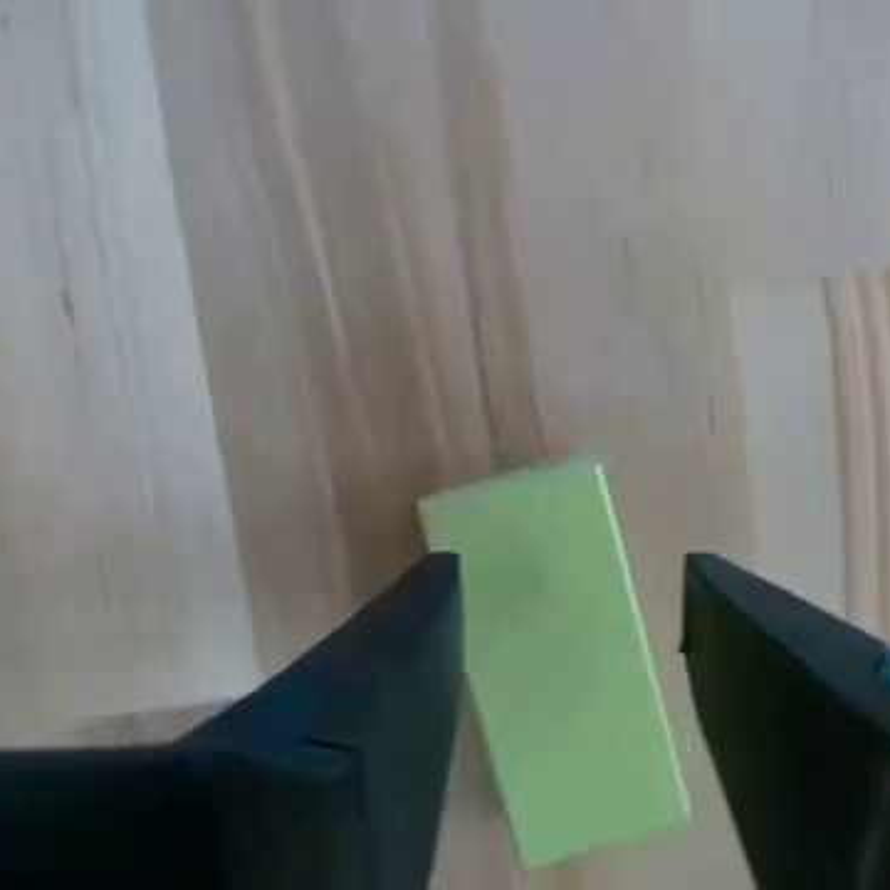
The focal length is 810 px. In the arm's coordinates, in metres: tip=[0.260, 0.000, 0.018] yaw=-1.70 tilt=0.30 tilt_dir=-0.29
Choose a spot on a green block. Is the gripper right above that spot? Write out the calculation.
Green block: at (550, 656)
Going straight down, the gripper lands at: (573, 565)
Error right in the image ~ -0.003 m
Error up in the image ~ -0.014 m
Image right, in the arm's axes = (cos(yaw), sin(yaw)) = (cos(-1.70), sin(-1.70)) = (-0.129, -0.992)
Image up, in the arm's axes = (-sin(yaw), cos(yaw)) = (0.992, -0.129)
Move = error right * image right + error up * image up = -0.003 * (-0.129, -0.992) + (-0.014) * (0.992, -0.129) = (-0.014, 0.005) m
Target = tip + move = (0.260, 0.000) + (-0.014, 0.005) = (0.246, 0.005) m
Distance to move = sqrt((-0.014)**2 + 0.005**2) = 0.015 m
Lined up (within 0.02 m)? 0.015 < 0.02, so yes
